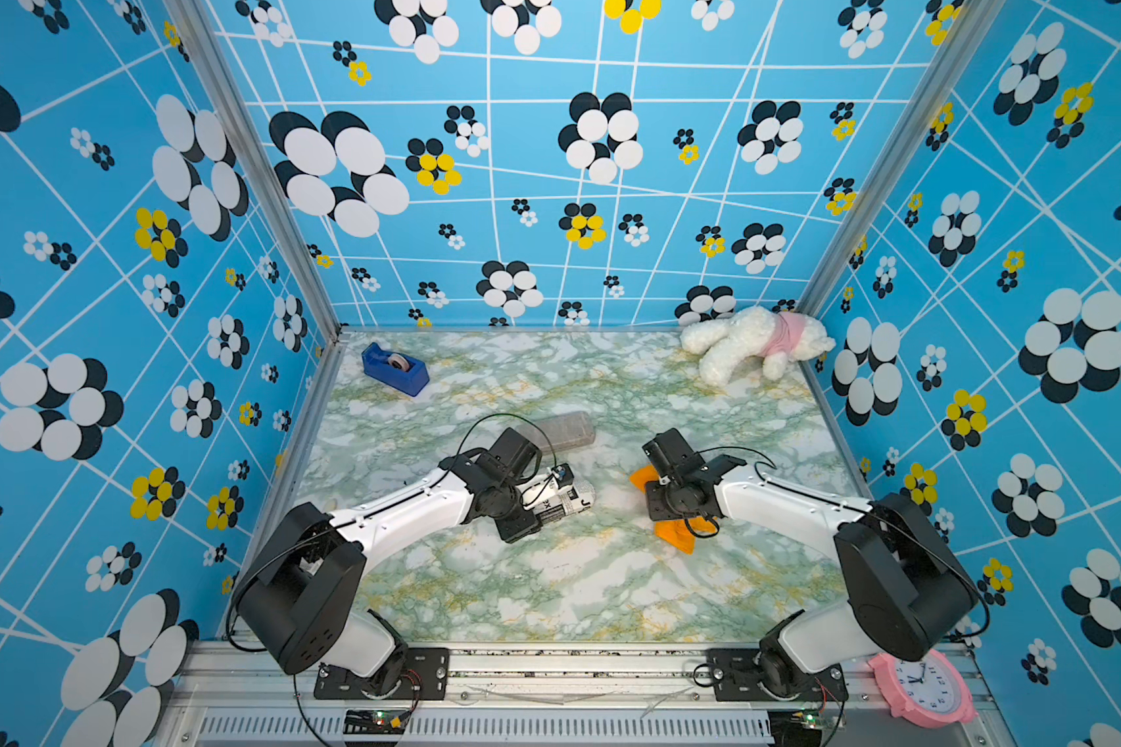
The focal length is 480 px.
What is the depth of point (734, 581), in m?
0.841
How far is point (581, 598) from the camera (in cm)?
83.5
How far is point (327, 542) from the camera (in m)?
0.474
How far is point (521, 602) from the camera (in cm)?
82.6
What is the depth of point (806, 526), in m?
0.522
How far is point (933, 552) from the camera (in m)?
0.443
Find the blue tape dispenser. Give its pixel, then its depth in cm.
(407, 375), 106.4 cm
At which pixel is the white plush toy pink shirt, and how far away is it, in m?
(777, 337), 1.078 m
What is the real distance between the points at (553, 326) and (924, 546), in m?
0.924
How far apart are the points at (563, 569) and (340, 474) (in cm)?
48.3
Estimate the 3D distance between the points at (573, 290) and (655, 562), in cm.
64.5
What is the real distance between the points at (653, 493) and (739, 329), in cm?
48.4
